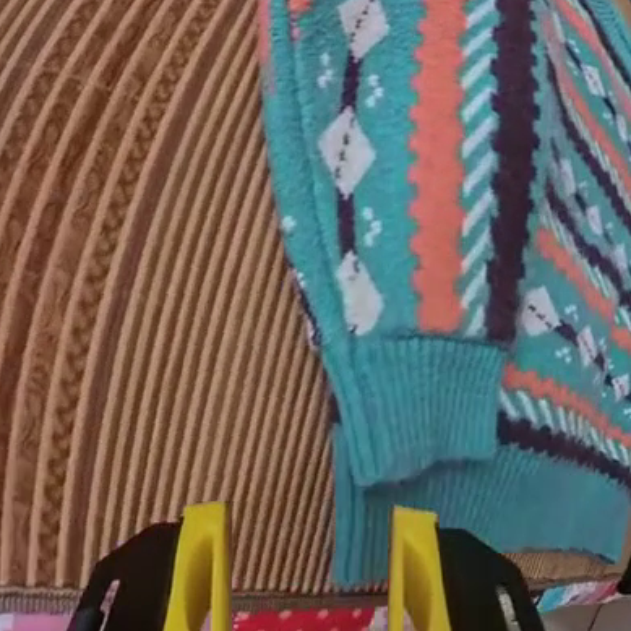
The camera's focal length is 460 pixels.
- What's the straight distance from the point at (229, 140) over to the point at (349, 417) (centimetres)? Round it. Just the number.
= 15
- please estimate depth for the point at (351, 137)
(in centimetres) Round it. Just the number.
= 25
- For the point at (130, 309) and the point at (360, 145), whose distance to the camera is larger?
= point at (360, 145)
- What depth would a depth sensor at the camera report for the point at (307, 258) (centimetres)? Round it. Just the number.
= 23
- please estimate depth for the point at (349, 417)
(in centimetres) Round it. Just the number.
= 23
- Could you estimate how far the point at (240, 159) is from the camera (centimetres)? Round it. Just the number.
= 22
